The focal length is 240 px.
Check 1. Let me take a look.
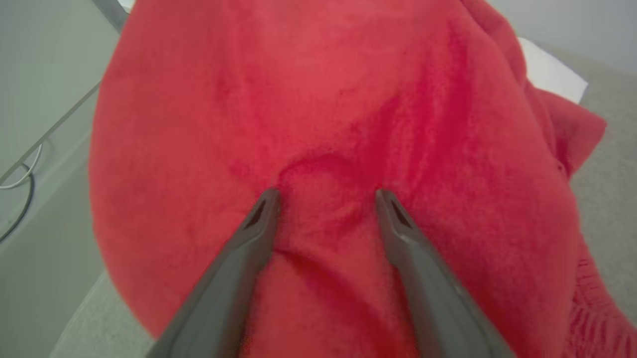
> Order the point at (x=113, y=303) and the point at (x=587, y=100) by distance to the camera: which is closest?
The point at (x=113, y=303)
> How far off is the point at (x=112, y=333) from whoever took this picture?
4.5 in
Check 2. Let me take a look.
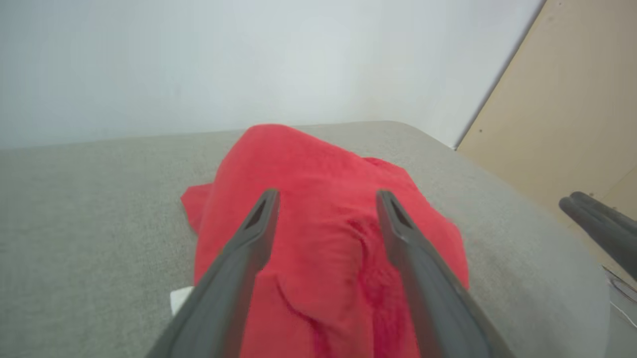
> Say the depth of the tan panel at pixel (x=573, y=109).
27.6 in
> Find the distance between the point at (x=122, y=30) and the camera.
13.5 in
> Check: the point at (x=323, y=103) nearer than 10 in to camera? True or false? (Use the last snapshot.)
False
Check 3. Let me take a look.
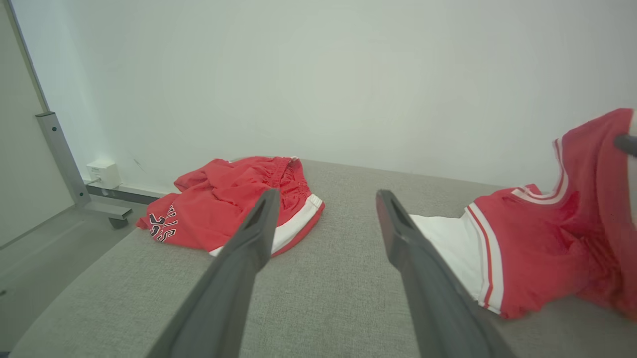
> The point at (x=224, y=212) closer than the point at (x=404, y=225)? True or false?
False
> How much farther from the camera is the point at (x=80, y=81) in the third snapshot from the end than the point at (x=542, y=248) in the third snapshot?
11.7 in
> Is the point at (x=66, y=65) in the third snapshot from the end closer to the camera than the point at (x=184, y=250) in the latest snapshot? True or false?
False
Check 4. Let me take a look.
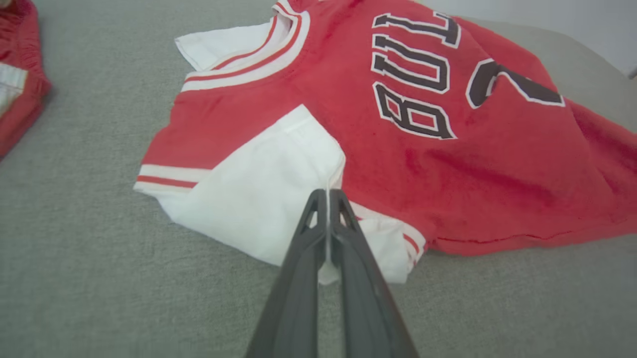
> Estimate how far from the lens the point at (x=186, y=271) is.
4.9 in
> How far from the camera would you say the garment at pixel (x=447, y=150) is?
6.3 in
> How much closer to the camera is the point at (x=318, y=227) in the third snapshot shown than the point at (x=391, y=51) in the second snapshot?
13.8 in
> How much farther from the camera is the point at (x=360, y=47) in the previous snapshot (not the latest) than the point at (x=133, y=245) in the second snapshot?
16.4 in
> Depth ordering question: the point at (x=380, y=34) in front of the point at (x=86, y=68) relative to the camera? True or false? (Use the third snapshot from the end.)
False
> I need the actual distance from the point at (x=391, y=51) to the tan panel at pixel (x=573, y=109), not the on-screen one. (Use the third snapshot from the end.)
23.2 in
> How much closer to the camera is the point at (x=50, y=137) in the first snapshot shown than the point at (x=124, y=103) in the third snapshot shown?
7.5 in
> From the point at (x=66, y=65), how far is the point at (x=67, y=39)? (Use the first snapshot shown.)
2.2 in
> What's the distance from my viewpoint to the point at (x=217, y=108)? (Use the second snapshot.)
19.3 in
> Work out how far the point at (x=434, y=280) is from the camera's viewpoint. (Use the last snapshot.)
5.6 in
